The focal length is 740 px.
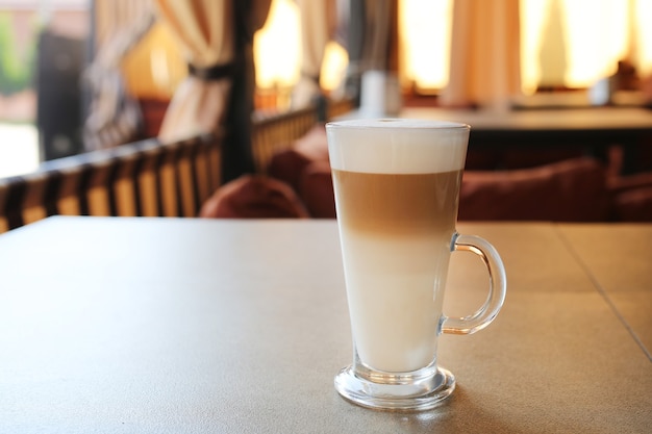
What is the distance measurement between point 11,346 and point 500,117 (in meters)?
3.52

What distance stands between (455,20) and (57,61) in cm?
294

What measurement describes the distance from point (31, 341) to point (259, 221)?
0.62 meters

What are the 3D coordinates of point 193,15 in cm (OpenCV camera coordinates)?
(-44, -66, 242)

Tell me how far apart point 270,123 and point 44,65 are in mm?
2818

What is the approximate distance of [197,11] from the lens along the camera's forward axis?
8.08 feet

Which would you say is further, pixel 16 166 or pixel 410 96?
pixel 410 96

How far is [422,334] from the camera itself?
526 millimetres

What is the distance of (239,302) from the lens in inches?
29.8

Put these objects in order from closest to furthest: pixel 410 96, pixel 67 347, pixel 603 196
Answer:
pixel 67 347
pixel 603 196
pixel 410 96

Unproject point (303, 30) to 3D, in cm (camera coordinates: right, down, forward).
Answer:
(-17, -138, 545)

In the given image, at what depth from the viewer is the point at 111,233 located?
1.10 metres

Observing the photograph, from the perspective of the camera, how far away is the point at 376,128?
0.49m

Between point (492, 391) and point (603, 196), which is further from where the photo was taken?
point (603, 196)

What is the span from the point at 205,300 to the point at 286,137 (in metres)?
3.08

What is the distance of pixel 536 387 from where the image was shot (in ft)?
1.77

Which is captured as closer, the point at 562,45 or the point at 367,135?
the point at 367,135

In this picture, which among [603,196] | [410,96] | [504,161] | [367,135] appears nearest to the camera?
[367,135]

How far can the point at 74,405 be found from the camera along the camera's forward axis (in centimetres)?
50

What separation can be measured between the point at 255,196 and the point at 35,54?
14.5 ft

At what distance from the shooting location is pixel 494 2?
16.5 feet

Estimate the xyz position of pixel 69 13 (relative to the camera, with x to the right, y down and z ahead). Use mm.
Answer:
(-2960, -2354, 8492)

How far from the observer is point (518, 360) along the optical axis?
60cm
